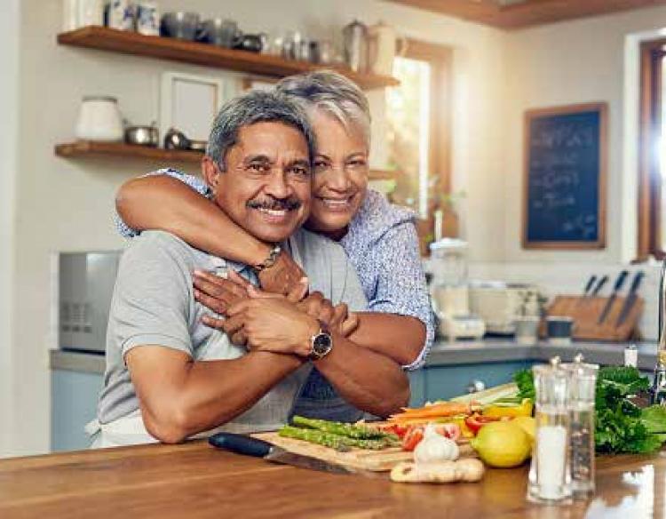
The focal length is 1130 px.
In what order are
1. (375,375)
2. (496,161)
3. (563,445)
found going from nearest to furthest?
1. (563,445)
2. (375,375)
3. (496,161)

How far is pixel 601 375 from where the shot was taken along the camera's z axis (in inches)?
80.4

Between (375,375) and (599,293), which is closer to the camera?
(375,375)

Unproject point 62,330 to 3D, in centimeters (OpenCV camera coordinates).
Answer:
(-96, 25, 401)

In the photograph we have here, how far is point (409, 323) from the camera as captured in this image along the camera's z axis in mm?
2332

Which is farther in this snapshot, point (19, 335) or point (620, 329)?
point (620, 329)

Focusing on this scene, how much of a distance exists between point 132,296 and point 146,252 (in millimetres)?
113

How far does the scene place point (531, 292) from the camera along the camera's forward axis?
5102 mm

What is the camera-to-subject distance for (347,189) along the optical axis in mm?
2377

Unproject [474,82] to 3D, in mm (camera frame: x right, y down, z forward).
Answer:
(728, -910, 5781)

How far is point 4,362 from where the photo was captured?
13.0 ft

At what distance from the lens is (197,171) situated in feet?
14.9

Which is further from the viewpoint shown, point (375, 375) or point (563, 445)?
point (375, 375)

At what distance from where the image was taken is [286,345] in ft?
6.56

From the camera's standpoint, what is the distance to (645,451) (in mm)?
1894

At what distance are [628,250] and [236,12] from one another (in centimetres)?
216

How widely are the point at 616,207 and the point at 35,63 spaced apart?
2.79 metres

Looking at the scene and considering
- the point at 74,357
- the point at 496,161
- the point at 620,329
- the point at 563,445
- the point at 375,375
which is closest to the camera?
the point at 563,445

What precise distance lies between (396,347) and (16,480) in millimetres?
916

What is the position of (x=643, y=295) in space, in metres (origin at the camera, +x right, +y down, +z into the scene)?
(1.42, 0.16, 5.15)

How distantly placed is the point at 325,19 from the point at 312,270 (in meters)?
2.82

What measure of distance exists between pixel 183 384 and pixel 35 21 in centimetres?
249

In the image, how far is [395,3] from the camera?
5320 millimetres
